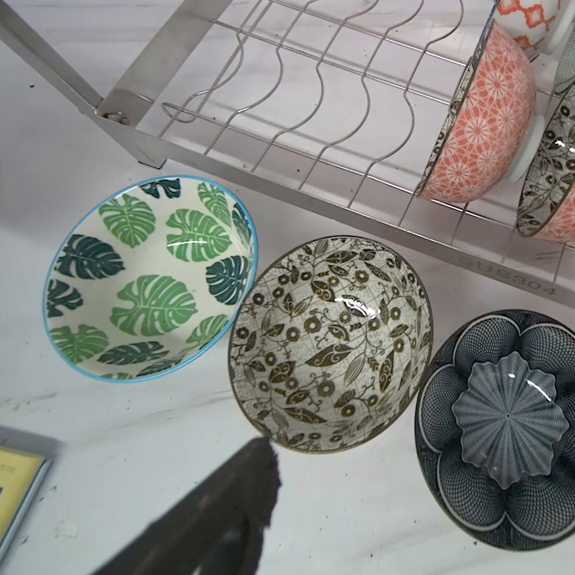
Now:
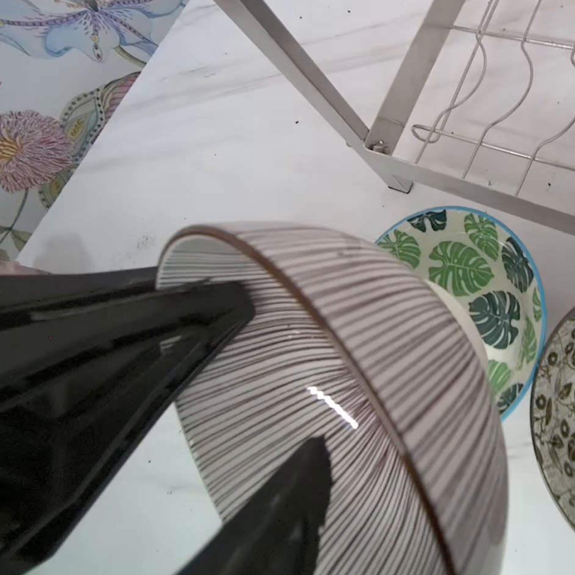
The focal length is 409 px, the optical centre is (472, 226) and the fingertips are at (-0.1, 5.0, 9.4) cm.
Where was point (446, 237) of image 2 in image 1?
[183, 205]
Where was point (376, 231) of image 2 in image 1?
[103, 194]
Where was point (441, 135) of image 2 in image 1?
[191, 115]
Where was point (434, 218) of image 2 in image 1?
[168, 186]
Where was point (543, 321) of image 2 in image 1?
[253, 270]
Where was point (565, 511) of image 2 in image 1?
[246, 411]
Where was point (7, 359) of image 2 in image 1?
out of view
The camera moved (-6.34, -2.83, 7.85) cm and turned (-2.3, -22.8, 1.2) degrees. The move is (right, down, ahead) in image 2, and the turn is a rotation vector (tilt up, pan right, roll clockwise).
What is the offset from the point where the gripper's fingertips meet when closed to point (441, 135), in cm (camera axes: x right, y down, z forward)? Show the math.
Match in image 1: (191, 115)
Lens distortion: small
With the camera's turn undone = (191, 115) rotated by (2.3, 22.8, -1.2) degrees = (384, 120)
Parallax in x = 384 - 441 = -57 px
Pixels from centre = 384 - 472 = -88 px
Depth = (focal length * move right - pixels from centre * move ahead) / parallax = (409 * (-6.34) - (-88) * 7.85) / (-57) = (-2593.06 - (-690.8)) / (-57) = -1902.26 / (-57) = 33.4 cm
Right of the camera ≈ -2.5 cm
Down from the camera ≈ -7.0 cm
Offset = (right, down, depth) - fingertips = (-2.5, -7.0, 33.4) - (-0.1, 5.0, 9.4) = (-2.4, -12.0, 24.0) cm
Would closing now pinch that exact spot? no
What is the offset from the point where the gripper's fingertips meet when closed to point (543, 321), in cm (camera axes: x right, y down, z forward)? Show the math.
Match in image 1: (253, 270)
Lens distortion: small
With the camera's turn undone = (253, 270) rotated by (2.3, 22.8, -1.2) degrees = (435, 252)
Parallax in x = 435 - 543 = -108 px
Pixels from centre = 435 - 472 = -37 px
Depth = (focal length * move right - pixels from centre * move ahead) / parallax = (409 * (-6.34) - (-37) * 7.85) / (-108) = (-2593.06 - (-290.45)) / (-108) = -2302.61 / (-108) = 21.3 cm
Right of the camera ≈ 3.7 cm
Down from the camera ≈ 4.6 cm
Offset = (right, down, depth) - fingertips = (3.7, 4.6, 21.3) - (-0.1, 5.0, 9.4) = (3.8, -0.4, 11.9) cm
Would closing now pinch that exact spot? no
